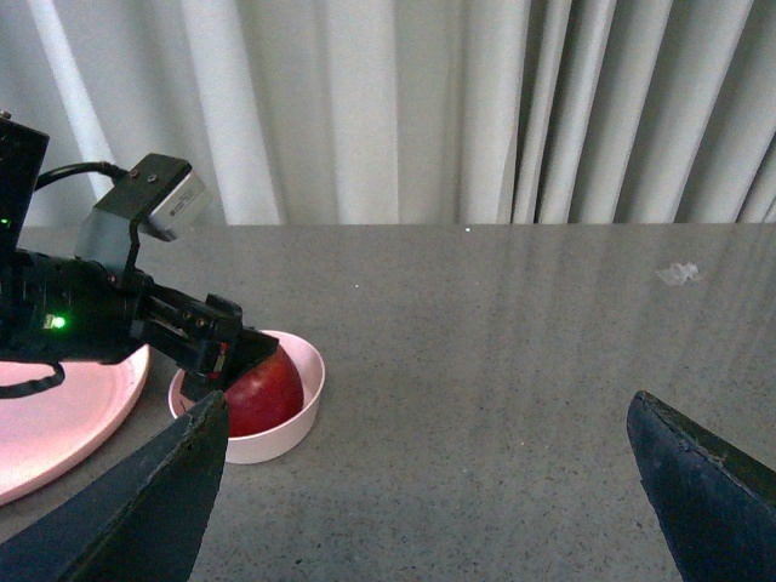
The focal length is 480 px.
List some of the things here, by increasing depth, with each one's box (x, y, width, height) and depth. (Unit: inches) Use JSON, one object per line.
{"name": "pink bowl", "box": [167, 330, 158, 134], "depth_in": 14.0}
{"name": "pink plate", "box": [0, 347, 149, 157], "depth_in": 15.1}
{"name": "white curtain", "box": [0, 0, 776, 224], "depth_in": 25.8}

